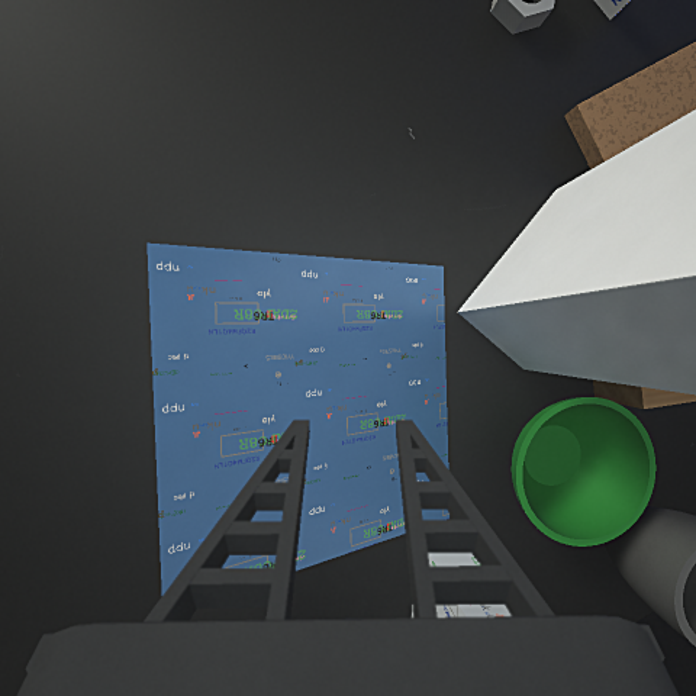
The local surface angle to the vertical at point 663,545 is 3°.
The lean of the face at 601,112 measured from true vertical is 90°.
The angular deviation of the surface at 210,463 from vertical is 62°.
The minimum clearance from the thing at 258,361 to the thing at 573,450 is 4 cm.
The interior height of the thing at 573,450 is 4 cm.
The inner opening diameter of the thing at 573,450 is 7 cm.
